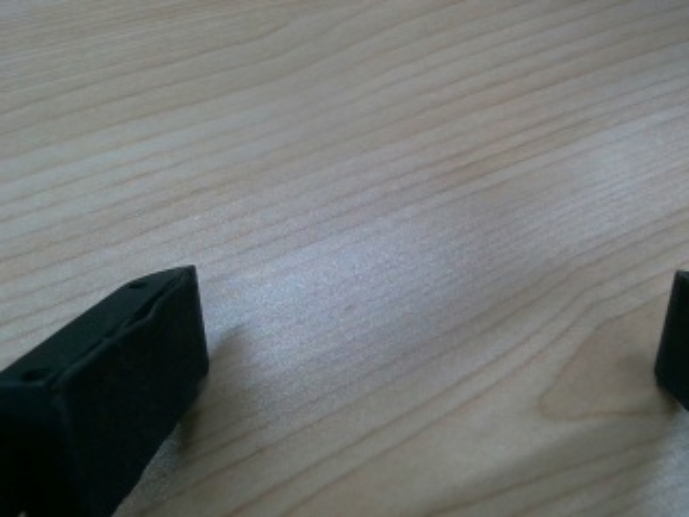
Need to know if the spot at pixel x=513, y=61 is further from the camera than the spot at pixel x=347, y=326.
Yes.
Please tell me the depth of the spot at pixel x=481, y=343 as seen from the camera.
Approx. 9.9 centimetres.
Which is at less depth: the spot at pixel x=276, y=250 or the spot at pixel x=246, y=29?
The spot at pixel x=276, y=250.
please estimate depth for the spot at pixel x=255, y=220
Approx. 11.6 centimetres.
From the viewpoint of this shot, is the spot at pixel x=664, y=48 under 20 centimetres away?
Yes.
